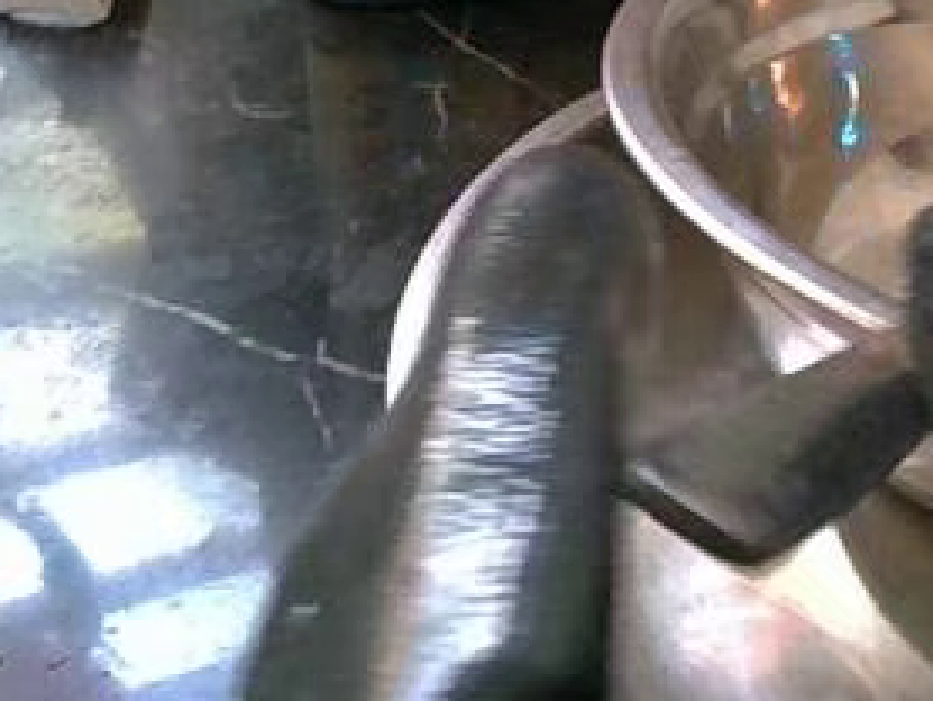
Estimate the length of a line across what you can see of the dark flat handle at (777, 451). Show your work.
Actual span ≈ 1.1 cm
Edge pixels: (748, 392), (817, 530)
Span in the image = √((817 - 748)² + (530 - 392)²) = 154 px
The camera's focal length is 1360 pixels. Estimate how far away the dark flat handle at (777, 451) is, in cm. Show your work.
Distance from the camera = focal length × actual span / span in the image = 1360 × 1.1 / 154 = 9.7 cm
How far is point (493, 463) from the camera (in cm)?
6.3
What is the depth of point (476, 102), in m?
0.29
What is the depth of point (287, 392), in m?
0.20
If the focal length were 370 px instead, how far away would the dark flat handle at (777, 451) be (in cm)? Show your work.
Distance from the camera = focal length × actual span / span in the image = 370 × 1.1 / 154 = 2.6 cm
